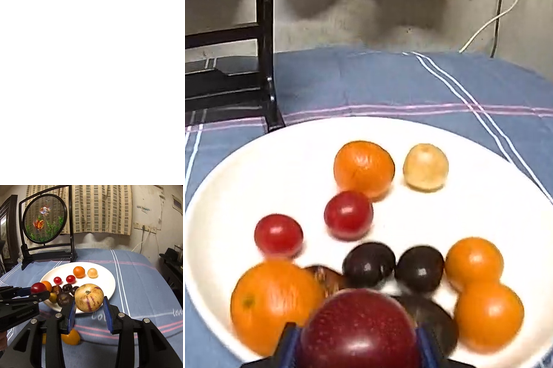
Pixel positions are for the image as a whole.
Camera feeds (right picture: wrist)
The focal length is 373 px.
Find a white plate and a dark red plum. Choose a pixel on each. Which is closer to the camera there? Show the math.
White plate: at (551, 228), depth ~ 23.8 cm
Dark red plum: at (355, 359), depth ~ 9.3 cm
Comparison: 9.3 < 23.8
Closer to the camera: dark red plum
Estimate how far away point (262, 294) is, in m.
0.151
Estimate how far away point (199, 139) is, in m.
0.343
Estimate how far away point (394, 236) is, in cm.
25.6
